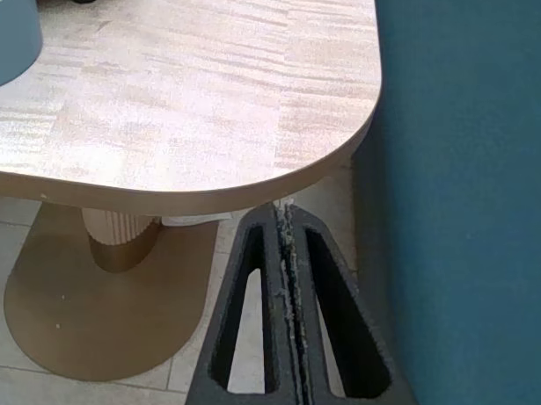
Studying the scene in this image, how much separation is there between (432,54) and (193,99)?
73.8 cm

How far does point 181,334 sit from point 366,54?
27.98 inches

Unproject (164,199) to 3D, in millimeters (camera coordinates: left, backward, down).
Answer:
(60, -315, -1)

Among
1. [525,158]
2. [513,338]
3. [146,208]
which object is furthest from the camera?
[525,158]

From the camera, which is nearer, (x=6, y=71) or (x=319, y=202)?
(x=6, y=71)

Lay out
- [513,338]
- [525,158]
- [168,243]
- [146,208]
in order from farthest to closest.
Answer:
[168,243]
[525,158]
[513,338]
[146,208]

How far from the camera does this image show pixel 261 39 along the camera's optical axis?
0.433 m

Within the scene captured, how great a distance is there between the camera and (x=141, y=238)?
1071 millimetres

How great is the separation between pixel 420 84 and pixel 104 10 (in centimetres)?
63.0

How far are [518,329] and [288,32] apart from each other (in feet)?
1.415

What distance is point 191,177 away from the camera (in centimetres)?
32.3

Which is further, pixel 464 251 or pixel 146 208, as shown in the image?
pixel 464 251

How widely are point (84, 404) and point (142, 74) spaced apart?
711 millimetres

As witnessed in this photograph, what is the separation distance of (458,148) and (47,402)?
0.771m

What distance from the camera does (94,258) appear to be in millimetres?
1098

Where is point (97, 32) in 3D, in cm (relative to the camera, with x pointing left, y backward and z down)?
(12.7, -41.6, -12.4)

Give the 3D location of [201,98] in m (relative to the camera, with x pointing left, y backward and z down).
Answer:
(0.046, -0.376, -0.068)

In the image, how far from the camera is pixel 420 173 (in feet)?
2.637

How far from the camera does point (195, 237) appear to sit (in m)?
1.168

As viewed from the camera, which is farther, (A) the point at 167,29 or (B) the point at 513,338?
(B) the point at 513,338

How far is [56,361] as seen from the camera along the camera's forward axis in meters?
0.950

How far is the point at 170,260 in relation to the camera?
3.654ft

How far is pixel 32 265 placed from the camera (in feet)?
3.539
